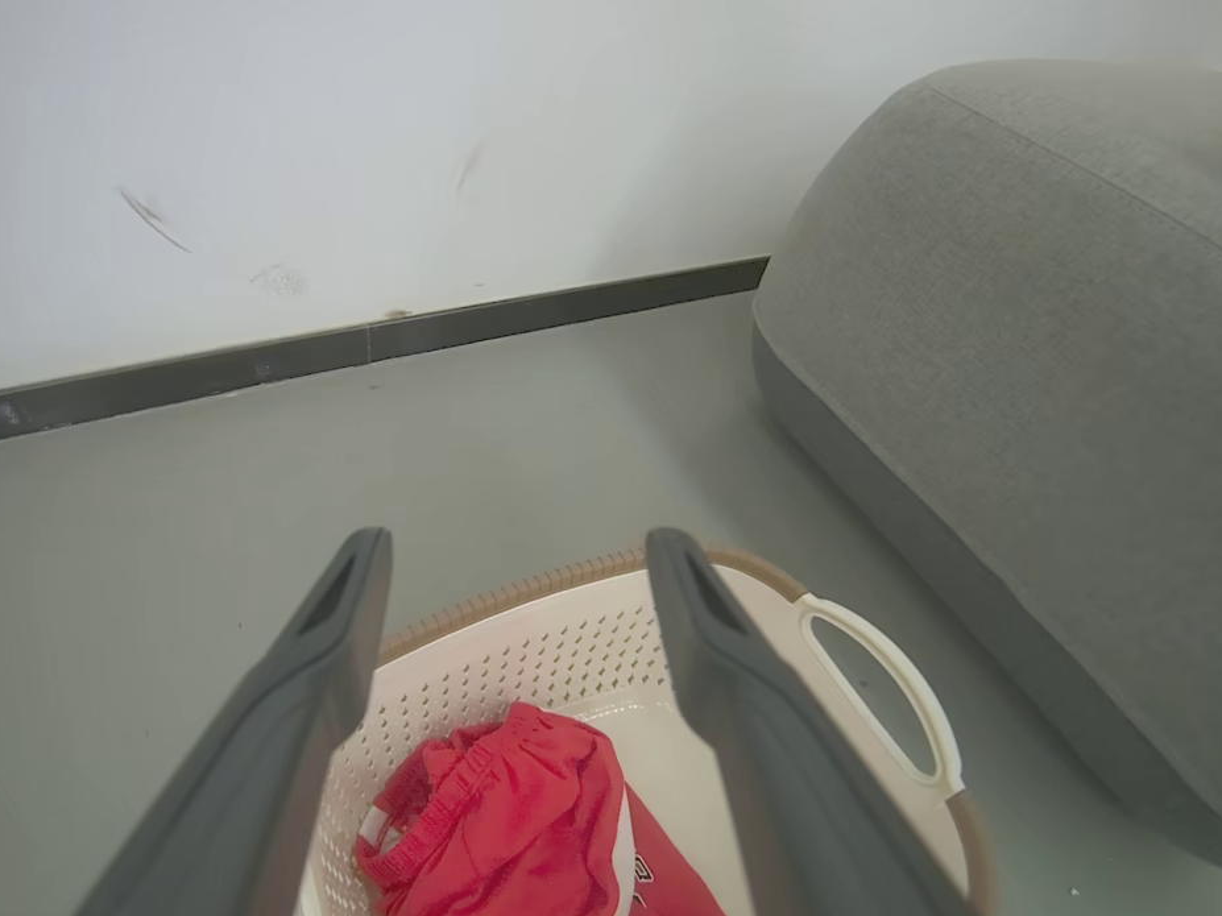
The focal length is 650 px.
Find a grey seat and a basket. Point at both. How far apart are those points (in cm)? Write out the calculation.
Grey seat: pixel (1068, 294), depth ≈ 35.0 cm
Basket: pixel (547, 643), depth ≈ 34.7 cm
Gap across the image ≈ 34.9 cm
Depth gap = 35.0 - 34.7 = 0.3 cm
Straight-line distance = √(gap across the image² + depth gap²) = √(34.9² + 0.3²) = 34.9 cm
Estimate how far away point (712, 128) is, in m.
0.624
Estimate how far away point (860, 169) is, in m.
0.456
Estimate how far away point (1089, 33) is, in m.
0.732
